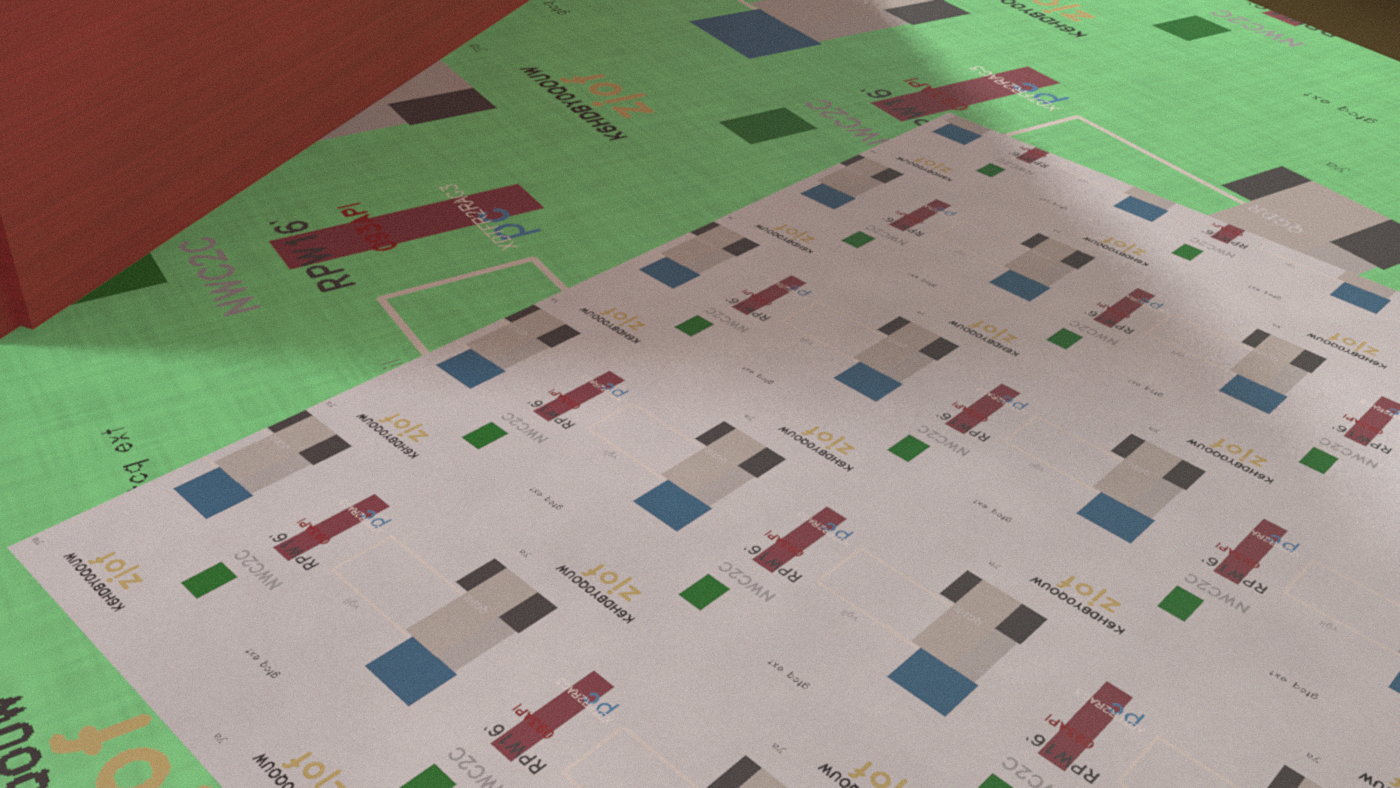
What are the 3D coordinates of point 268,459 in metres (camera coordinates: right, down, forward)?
(-0.086, 0.013, 0.269)

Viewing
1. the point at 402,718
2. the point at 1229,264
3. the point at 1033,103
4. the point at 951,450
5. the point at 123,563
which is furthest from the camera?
the point at 1033,103

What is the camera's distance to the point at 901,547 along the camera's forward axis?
10.18 inches

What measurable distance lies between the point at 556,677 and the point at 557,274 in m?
0.132

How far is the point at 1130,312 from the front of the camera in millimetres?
334

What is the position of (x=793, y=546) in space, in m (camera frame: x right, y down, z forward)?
(0.018, 0.029, 0.257)

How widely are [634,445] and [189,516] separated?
87mm

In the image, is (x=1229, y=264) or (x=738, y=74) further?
(x=738, y=74)

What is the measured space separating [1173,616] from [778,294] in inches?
4.95

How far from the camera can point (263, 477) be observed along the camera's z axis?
264mm

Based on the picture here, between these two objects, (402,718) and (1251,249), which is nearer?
(402,718)

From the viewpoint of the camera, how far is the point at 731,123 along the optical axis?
41.0 cm

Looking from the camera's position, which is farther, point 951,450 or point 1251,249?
point 1251,249

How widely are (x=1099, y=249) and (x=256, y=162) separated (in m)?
0.227

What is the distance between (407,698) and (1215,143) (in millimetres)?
314

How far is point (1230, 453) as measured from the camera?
28.9cm

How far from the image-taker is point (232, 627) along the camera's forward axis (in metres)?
0.232

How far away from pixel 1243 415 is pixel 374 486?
18.9 cm

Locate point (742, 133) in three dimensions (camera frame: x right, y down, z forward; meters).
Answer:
(0.013, -0.078, 0.405)

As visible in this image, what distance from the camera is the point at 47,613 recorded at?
23.3 centimetres

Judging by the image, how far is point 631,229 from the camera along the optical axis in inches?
13.92

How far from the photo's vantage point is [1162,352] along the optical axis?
1.049 feet

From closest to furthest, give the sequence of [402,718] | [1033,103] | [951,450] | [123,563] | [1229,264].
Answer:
[402,718]
[123,563]
[951,450]
[1229,264]
[1033,103]
